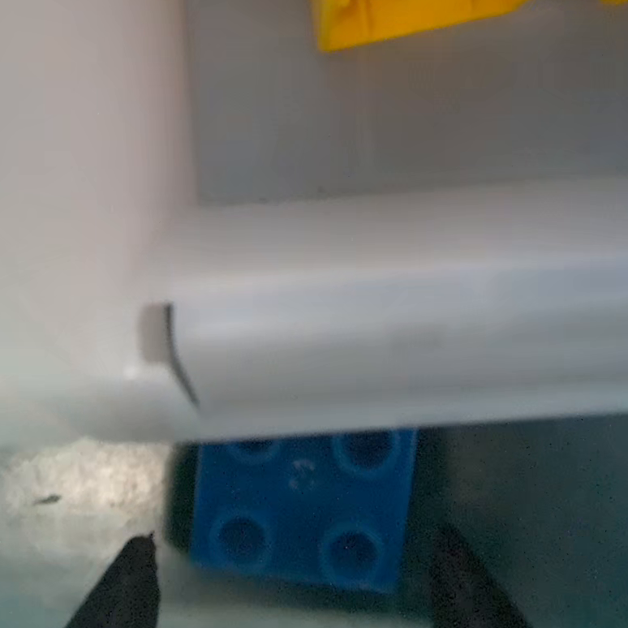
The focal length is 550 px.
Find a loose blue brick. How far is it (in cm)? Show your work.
Position in the image: (301, 519)
Edge pixels: (194, 494), (408, 512)
Apparent size = sqrt((408 - 194)**2 + (512 - 494)**2) = 215 px
True size ~ 3.4 cm
Distance = focal length * true size / apparent size = 550 * 3.4 / 215 = 8.7 cm
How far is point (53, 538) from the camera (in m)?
0.108
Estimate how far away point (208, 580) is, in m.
0.108
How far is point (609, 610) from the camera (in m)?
0.105
